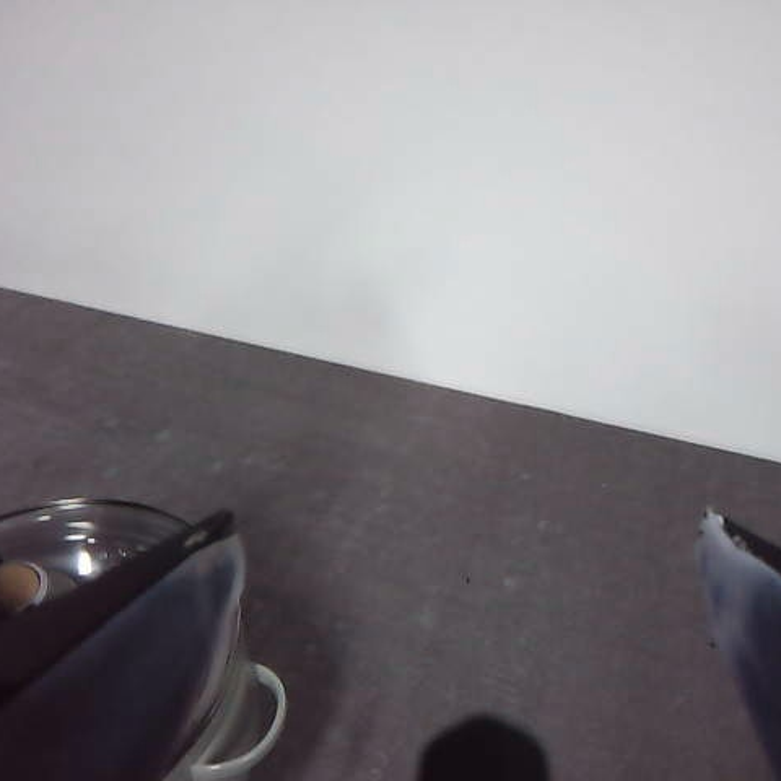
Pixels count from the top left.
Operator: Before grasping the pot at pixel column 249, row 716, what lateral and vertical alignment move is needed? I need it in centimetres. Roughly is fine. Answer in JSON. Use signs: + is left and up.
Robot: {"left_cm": 14, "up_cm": -28}
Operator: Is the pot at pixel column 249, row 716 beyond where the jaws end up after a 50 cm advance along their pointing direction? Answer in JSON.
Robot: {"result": false}
